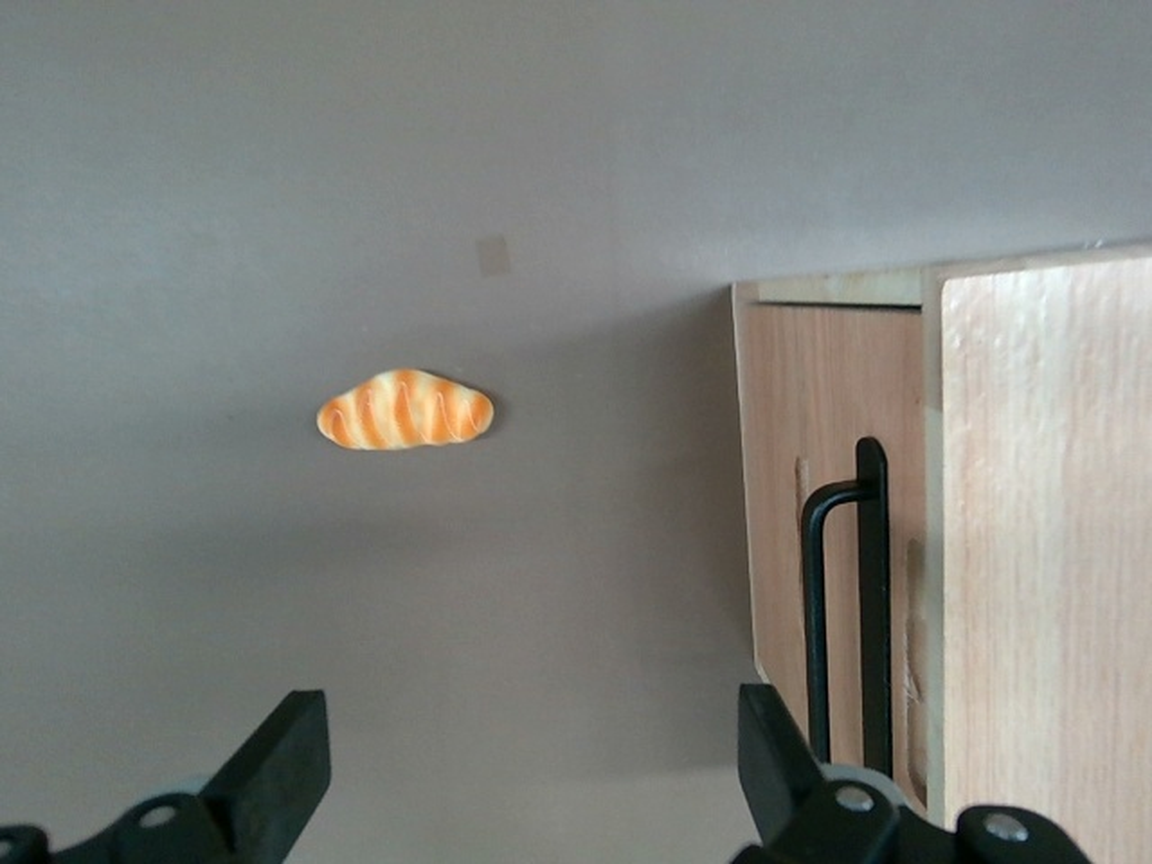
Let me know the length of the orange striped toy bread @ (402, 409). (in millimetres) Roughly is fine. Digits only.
133

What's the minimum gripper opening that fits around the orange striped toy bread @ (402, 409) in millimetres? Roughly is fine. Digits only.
60

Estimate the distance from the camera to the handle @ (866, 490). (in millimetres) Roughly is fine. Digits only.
315

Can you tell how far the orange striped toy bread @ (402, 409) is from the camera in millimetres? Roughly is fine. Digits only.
536

